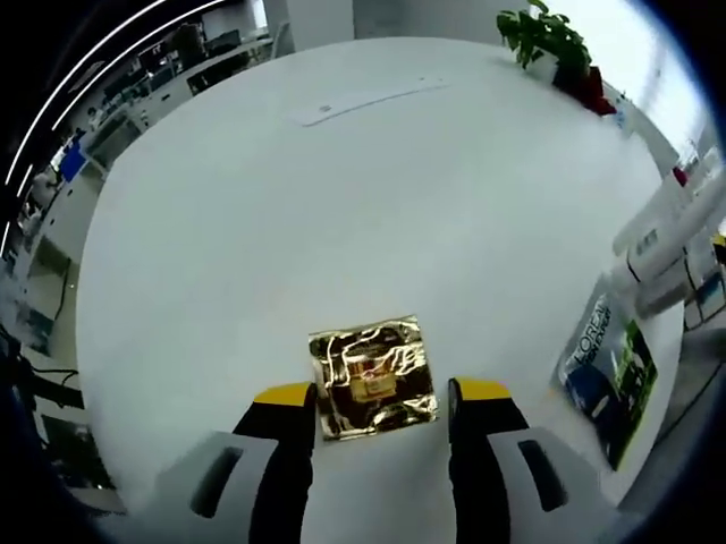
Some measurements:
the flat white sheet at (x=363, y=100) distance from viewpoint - 26.9 centimetres
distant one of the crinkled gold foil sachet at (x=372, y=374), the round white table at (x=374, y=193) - the round white table
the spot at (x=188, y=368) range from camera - 12.4 centimetres
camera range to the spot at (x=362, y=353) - 13.1 centimetres
